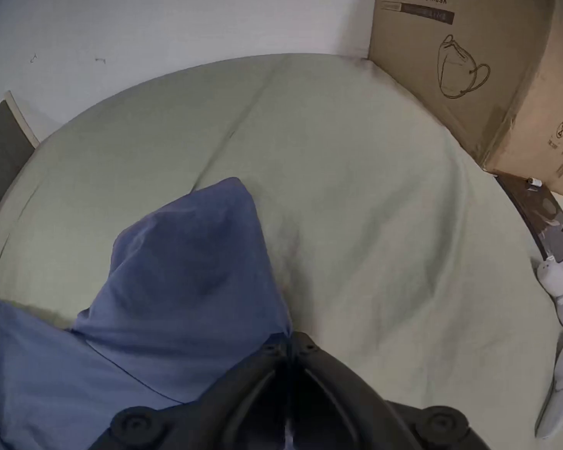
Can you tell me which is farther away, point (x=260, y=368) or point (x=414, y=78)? point (x=414, y=78)
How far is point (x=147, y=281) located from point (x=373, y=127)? 313mm
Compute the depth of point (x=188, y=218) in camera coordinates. 165mm
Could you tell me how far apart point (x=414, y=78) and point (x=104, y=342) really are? 662mm
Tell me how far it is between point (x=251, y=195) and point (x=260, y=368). 154mm
